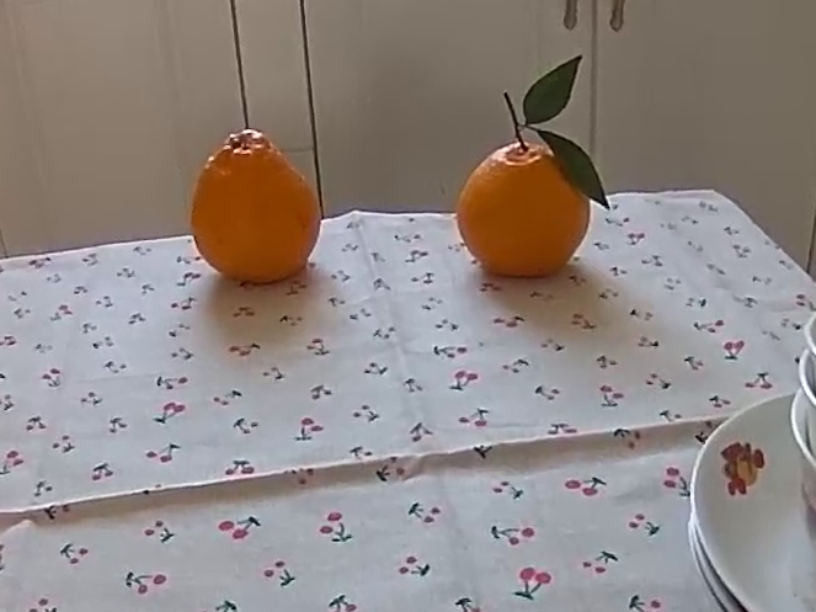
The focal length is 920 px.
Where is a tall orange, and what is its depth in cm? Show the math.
Position in the image: (252, 216)
Edges: (203, 166), (303, 266)
Span in the image = sqrt((303 - 203)^2 + (266 - 166)^2) = 141 px
Actual span: about 8.9 cm
Depth = focal length * actual span / span in the image = 920 * 8.9 / 141 = 58.1 cm
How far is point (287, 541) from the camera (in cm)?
38.0
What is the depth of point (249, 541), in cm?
38.1
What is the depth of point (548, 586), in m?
0.354
